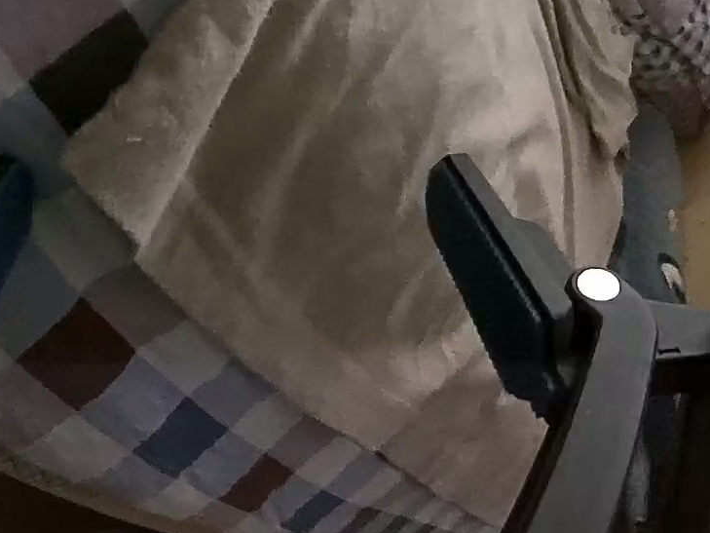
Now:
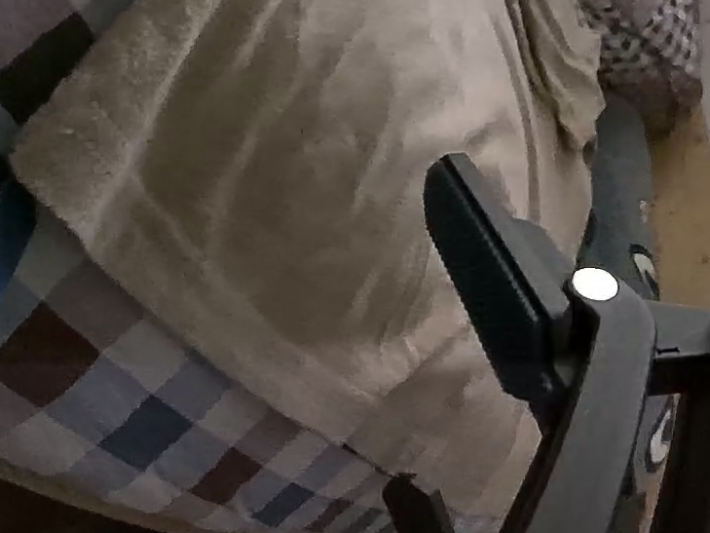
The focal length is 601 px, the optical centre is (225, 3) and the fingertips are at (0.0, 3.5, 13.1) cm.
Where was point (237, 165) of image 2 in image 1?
[286, 167]
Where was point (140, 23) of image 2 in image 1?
[201, 23]
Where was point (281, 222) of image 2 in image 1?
[329, 226]
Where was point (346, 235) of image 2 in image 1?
[391, 239]
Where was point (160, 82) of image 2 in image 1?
[223, 83]
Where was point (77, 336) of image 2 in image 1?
[118, 337]
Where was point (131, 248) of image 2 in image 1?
[179, 252]
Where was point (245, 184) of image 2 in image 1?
[294, 187]
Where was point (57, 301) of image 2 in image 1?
[97, 301]
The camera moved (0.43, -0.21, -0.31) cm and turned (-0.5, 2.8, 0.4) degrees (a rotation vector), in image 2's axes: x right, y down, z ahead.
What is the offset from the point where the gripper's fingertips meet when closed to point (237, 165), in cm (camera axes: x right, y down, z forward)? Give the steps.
Same point in image 1: (286, 167)
Lens distortion: too large to triangulate
Depth by eye ≈ 13.4 cm
Right of the camera = (x - centre x) × depth / focal length = (237 - 225) × 13.4 / 601 = 0.3 cm
Down from the camera = (y - centre y) × depth / focal length = (165 - 3) × 13.4 / 601 = 3.6 cm
From the fingertips = (right, down, depth) - fingertips = (0.3, 3.6, 13.4) - (0.0, 3.5, 13.1) = (0.3, 0.1, 0.3) cm
Would closing now pinch that exact spot? yes
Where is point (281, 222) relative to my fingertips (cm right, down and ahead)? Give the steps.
Same point in image 1: (329, 226)
Lens distortion: too large to triangulate
Depth by eye ≈ 14.5 cm
Right of the camera ≈ 1.4 cm
Down from the camera ≈ 5.5 cm
From the fingertips = (right, down, depth) - fingertips = (1.4, 5.5, 14.5) - (0.0, 3.5, 13.1) = (1.4, 2.0, 1.4) cm
Would closing now pinch that exact spot? no
